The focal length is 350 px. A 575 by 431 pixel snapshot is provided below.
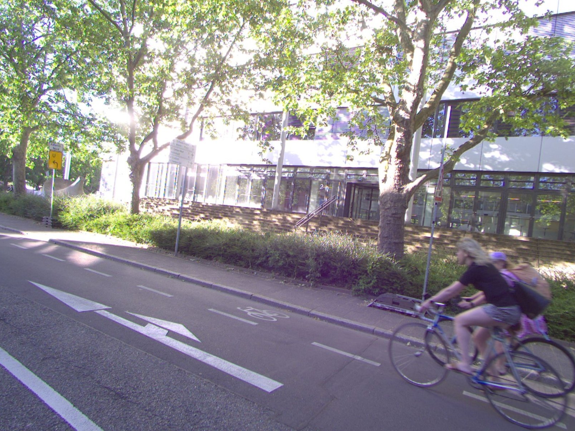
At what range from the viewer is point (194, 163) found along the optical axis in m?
11.4

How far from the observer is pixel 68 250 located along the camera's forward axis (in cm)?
1059

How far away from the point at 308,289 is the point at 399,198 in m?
3.03

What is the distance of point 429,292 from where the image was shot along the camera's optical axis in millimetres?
7555

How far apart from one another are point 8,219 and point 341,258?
55.1 ft

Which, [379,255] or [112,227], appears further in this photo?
[112,227]

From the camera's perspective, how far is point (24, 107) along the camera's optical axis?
52.9ft

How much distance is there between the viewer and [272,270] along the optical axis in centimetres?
988

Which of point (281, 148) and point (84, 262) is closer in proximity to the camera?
point (84, 262)

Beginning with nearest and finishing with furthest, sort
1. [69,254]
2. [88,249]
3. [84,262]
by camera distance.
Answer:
1. [84,262]
2. [69,254]
3. [88,249]

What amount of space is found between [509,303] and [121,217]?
13332 millimetres

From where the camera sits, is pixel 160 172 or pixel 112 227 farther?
pixel 160 172

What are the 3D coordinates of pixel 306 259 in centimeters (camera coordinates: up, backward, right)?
(-110, -922, 50)

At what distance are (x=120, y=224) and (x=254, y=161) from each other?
46.7 ft

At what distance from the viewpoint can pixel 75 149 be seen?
21.5 metres

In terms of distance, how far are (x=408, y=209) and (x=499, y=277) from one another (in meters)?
5.71

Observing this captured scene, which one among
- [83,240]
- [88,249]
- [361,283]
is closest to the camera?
[361,283]

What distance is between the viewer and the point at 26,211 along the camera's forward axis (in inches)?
671

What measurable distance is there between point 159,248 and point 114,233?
240 centimetres

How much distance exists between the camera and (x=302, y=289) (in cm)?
855

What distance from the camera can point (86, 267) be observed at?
27.1 ft

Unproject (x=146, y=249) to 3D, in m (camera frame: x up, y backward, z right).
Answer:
(-1.13, -12.23, -4.89)

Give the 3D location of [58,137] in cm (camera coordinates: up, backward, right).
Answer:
(447, -2116, -1372)
